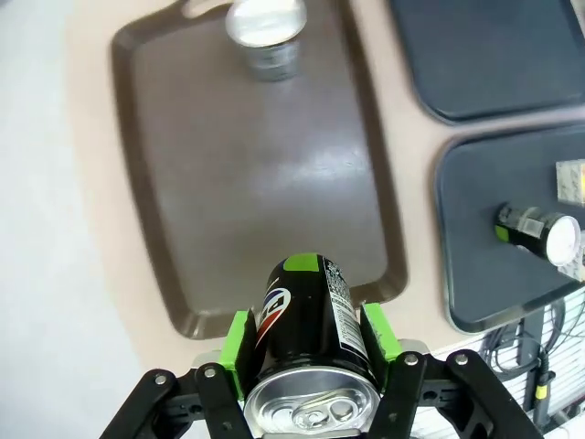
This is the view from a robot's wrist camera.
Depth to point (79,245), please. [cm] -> 38.6
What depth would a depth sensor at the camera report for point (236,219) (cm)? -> 37.3
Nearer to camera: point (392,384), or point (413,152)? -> point (392,384)
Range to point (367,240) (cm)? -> 37.4
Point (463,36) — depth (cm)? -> 32.4
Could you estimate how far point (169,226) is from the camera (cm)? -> 37.6
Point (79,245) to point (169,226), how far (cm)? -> 14.5
